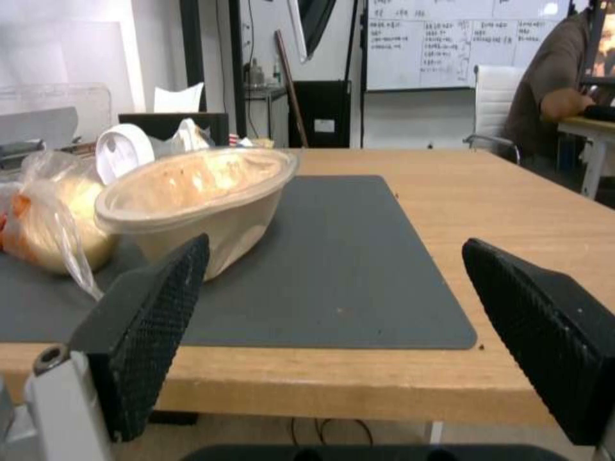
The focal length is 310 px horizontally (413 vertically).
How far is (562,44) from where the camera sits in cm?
124.4

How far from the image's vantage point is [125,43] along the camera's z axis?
70.4 centimetres

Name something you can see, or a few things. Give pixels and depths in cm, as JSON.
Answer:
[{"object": "dark grey mat", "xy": [333, 268], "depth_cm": 29.7}]

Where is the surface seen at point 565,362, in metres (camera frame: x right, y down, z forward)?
(0.063, 0.024, 0.075)

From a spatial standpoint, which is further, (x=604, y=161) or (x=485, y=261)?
(x=604, y=161)

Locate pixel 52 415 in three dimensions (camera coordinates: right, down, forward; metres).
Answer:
(-0.048, 0.026, 0.057)

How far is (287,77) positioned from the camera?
8.171 feet

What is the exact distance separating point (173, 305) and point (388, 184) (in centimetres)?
47.5

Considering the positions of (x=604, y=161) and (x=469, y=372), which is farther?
(x=604, y=161)

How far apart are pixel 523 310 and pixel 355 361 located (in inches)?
4.88

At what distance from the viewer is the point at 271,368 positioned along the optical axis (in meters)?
0.194

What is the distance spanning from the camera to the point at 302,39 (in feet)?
3.817

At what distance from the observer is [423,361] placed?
19.7cm

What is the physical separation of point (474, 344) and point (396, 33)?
2422 mm

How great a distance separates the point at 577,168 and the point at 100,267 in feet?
5.143

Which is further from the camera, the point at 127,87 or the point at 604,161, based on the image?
the point at 604,161

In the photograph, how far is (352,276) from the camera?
0.285 metres

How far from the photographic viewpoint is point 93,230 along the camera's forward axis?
27.5 cm
